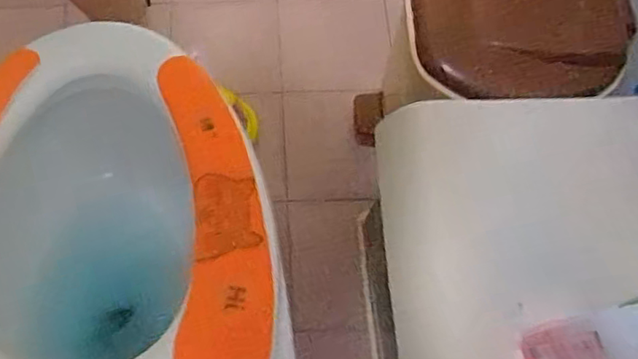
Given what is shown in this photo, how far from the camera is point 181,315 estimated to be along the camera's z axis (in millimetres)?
475

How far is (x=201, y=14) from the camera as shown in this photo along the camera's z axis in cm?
104.9

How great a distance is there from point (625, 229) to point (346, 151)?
0.421m

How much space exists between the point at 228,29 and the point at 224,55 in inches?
2.32

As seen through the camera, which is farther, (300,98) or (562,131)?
(300,98)

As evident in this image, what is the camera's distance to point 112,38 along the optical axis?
58.3 cm

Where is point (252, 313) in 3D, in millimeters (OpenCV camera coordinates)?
(-56, 107, 470)

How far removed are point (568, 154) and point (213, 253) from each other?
38.8 cm

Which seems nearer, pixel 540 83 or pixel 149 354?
pixel 149 354

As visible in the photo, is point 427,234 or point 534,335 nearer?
point 534,335

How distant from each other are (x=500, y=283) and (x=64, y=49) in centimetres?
48.8

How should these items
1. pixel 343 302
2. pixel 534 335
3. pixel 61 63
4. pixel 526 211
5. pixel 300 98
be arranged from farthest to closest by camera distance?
pixel 300 98 → pixel 343 302 → pixel 526 211 → pixel 61 63 → pixel 534 335

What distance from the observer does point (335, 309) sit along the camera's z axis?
2.910 feet

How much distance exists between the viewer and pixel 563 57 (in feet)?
2.298

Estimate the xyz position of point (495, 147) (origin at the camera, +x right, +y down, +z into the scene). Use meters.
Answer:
(0.185, -0.036, 0.661)

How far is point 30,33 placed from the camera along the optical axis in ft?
3.209

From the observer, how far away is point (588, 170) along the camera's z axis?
25.27 inches

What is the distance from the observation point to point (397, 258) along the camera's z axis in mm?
585

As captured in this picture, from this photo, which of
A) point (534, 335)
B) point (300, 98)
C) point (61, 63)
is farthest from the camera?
point (300, 98)

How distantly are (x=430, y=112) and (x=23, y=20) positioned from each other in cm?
74.3

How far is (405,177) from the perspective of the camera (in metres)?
0.614

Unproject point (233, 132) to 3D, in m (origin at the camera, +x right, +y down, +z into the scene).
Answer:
(-0.081, -0.044, 0.529)

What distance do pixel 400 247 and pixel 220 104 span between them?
0.223m
